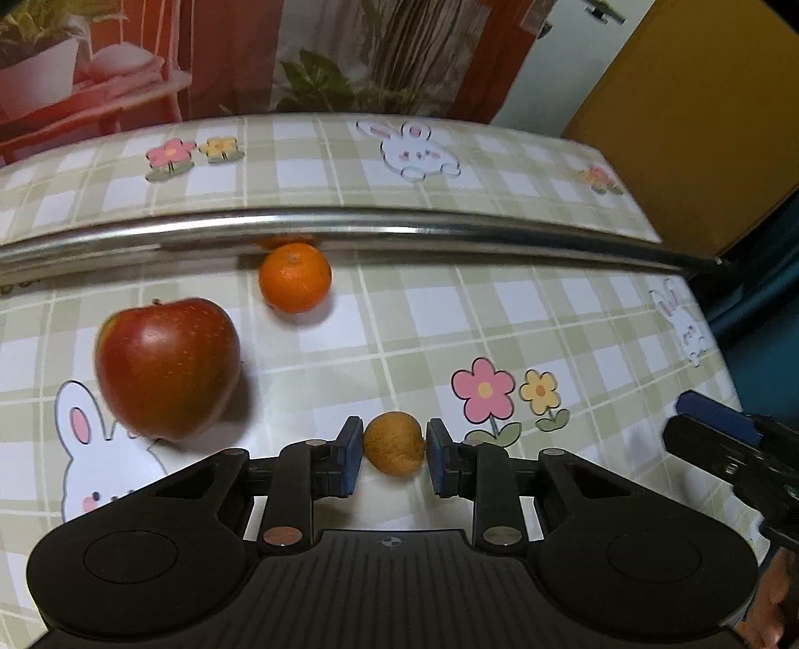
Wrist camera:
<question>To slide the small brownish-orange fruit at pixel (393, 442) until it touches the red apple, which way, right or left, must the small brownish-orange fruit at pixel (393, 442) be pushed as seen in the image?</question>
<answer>left</answer>
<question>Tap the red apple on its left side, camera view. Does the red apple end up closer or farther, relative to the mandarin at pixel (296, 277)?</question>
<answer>closer</answer>
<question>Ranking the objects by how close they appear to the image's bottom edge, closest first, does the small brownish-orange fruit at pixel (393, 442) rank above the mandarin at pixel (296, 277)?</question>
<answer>yes</answer>
